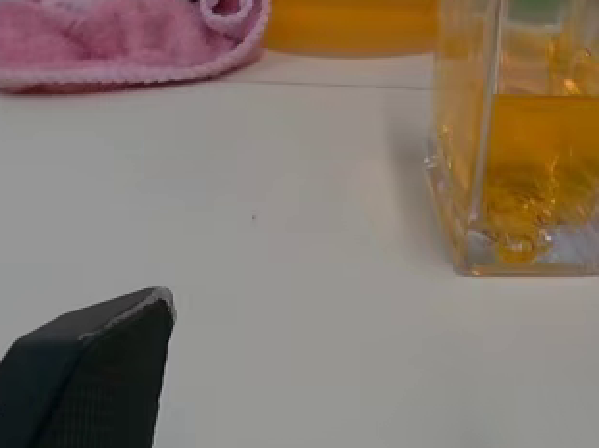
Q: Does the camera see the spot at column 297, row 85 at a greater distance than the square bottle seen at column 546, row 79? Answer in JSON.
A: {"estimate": true}
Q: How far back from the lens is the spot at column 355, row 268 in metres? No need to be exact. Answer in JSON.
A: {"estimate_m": 0.26}
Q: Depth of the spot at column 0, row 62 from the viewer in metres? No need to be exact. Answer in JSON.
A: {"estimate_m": 0.42}
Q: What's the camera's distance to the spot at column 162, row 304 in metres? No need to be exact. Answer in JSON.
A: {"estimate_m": 0.10}
